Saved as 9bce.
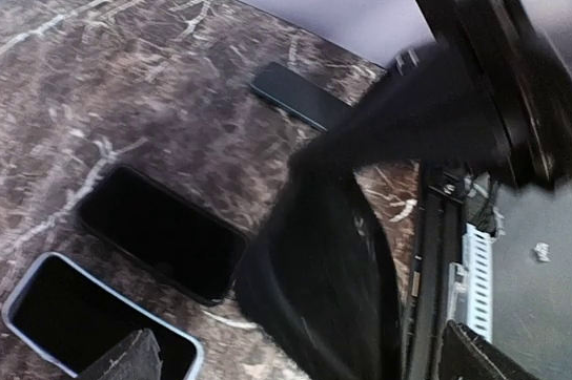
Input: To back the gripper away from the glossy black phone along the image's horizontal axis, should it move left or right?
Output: Right
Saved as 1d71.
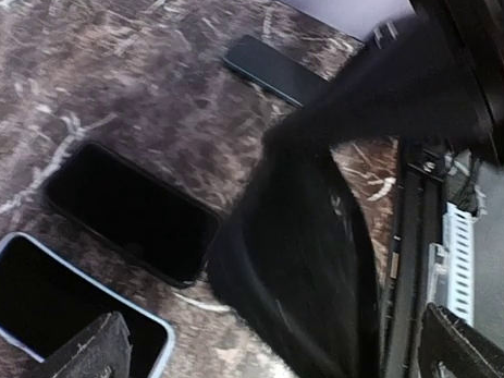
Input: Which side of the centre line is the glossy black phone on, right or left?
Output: Left
